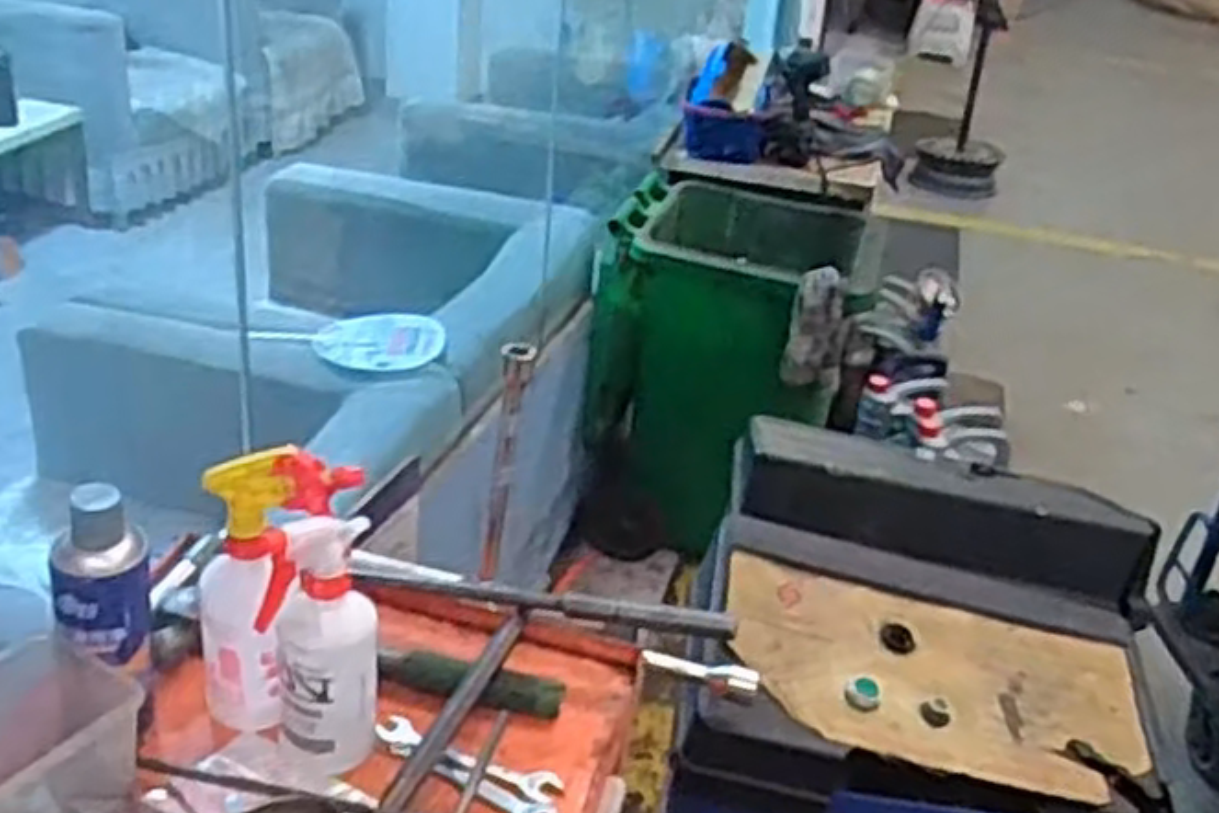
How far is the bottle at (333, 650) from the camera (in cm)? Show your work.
Edge pixels: (328, 518), (327, 782)
Physical size ≈ 18.5 cm
Size in the image = √((328 - 327)² + (782 - 518)²) = 264 px
Focal length ≈ 1260 px
Distance = focal length · physical size / size in the image = 1260 · 18.5 / 264 = 88.3 cm
